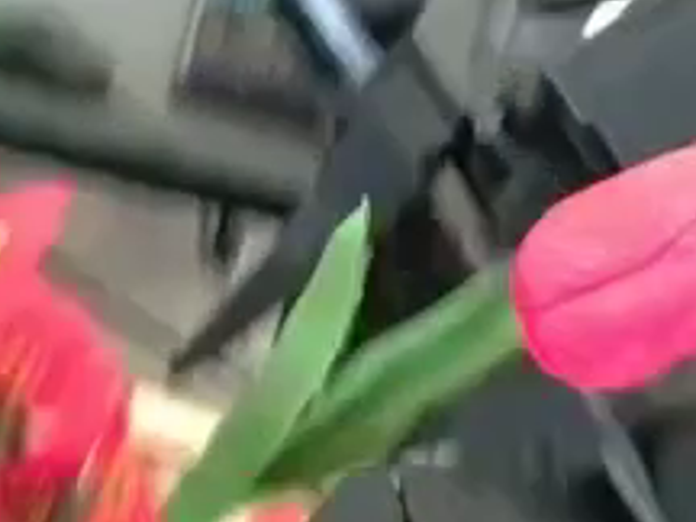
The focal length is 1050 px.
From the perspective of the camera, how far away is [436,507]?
0.092 metres

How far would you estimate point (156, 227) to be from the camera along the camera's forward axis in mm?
733

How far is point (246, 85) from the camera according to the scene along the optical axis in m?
0.789

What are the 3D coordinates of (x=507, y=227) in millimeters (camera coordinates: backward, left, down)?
(-241, -36, -7)

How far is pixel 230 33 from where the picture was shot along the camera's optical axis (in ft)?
2.786

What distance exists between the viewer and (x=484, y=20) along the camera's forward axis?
0.846 meters

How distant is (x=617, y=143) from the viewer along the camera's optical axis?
220 millimetres

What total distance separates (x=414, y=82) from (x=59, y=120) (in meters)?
0.497

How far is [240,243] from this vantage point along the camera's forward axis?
29.12 inches

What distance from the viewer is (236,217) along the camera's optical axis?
0.733 meters

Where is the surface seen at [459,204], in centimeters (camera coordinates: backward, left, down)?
(-24.0, -2.5, -1.2)

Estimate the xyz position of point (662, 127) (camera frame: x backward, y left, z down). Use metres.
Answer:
(-0.220, -0.064, -0.027)

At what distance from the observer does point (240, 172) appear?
0.717 meters
